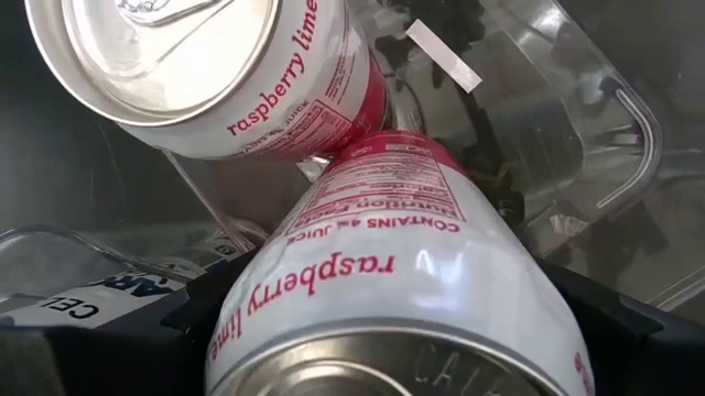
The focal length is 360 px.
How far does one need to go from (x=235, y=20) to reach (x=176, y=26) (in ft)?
0.044

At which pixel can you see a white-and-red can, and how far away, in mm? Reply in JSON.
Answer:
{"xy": [387, 286], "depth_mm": 53}

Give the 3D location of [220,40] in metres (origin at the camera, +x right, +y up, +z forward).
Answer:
(-0.028, 0.033, 0.072)

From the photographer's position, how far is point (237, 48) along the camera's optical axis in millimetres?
72

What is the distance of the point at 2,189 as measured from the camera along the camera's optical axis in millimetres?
263

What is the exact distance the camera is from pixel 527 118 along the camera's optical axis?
0.637ft

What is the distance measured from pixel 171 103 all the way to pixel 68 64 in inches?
1.04

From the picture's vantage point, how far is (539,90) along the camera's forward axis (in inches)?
7.58

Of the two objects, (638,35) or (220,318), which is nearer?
(220,318)

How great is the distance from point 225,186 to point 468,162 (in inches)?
5.96

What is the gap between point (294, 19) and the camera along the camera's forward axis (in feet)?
0.250

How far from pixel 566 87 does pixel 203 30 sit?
188mm

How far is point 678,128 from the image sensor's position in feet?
0.582

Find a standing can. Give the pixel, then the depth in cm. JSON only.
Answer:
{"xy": [220, 77], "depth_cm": 7.3}

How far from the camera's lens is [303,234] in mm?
68

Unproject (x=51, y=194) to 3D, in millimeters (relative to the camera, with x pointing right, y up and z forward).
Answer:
(-221, 6, 256)

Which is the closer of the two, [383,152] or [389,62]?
[383,152]

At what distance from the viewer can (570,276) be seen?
0.273 ft

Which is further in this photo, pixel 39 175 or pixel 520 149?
pixel 39 175
